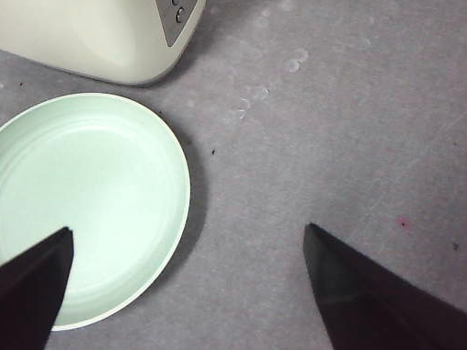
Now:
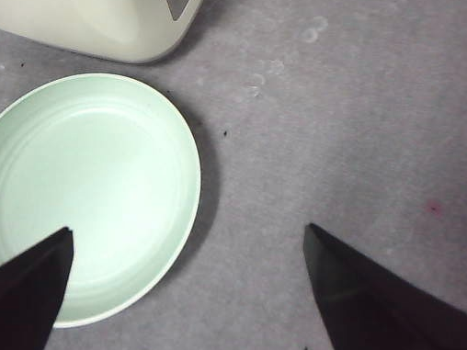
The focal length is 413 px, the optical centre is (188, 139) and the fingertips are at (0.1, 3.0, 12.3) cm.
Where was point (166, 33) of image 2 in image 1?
[161, 58]
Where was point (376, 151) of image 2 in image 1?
[351, 170]
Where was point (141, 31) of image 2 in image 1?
[137, 56]
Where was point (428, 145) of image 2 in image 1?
[398, 166]
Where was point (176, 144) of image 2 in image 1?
[167, 160]
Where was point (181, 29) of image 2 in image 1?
[174, 56]
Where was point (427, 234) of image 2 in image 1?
[397, 247]
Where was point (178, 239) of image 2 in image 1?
[168, 248]
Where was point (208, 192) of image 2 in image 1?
[196, 206]
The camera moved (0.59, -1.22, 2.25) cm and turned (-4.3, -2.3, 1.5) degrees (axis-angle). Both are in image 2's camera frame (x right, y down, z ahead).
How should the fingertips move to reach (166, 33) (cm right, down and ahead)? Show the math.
Same point in image 1: (161, 58)
Lens distortion: small
Corrected for the turn = (161, 58) rotated by (4.3, 2.3, -1.5) degrees = (175, 26)
Parallax in x = 175 − 166 = 9 px, too small to triangulate
Depth ≈ 34.6 cm
Right of the camera = (x − centre x) × depth ÷ focal length = (166 − 188) × 34.6 ÷ 413 = -1.8 cm
Down from the camera = (y − centre y) × depth ÷ focal length = (33 − 139) × 34.6 ÷ 413 = -8.9 cm
Offset = (right, down, depth) − fingertips = (-1.8, -8.9, 34.6) − (0.1, 3.0, 12.3) = (-1.9, -11.9, 22.3) cm
Between the fingers? no
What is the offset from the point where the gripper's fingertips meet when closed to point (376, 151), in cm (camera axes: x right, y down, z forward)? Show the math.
Same point in image 1: (351, 170)
Lens distortion: small
Corrected for the turn = (351, 170) rotated by (4.3, 2.3, -1.5) degrees = (370, 135)
Parallax in y = 135 − 151 = -16 px
Pixels from centre = 135 − 139 = -4 px
Depth = (focal length × move down − pixels from centre × move ahead) ÷ parallax = (413 × (-1.22) − (-4) × 2.25) ÷ (-16) = (-503.86 − (-9)) ÷ (-16) = -494.86 ÷ (-16) = 30.9 cm
Right of the camera ≈ 13.9 cm
Down from the camera ≈ 0.9 cm
Offset = (right, down, depth) − fingertips = (13.9, 0.9, 30.9) − (0.1, 3.0, 12.3) = (13.8, -2.1, 18.6) cm
Between the fingers? no
